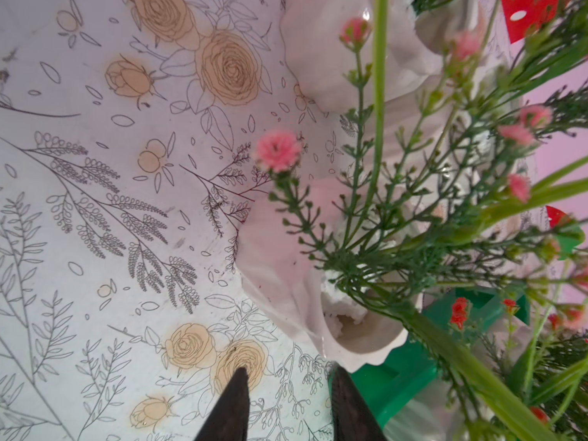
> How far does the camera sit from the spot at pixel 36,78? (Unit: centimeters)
It's 11.6 cm away.
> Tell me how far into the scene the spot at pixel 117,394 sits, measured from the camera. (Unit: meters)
Looks like 0.138 m.
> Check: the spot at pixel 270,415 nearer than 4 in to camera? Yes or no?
No
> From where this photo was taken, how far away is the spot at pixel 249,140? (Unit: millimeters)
About 168 mm from the camera.
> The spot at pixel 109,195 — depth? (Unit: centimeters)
Roughly 13.2 cm.
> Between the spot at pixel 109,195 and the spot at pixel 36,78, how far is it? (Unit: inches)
About 2.1 in apart.
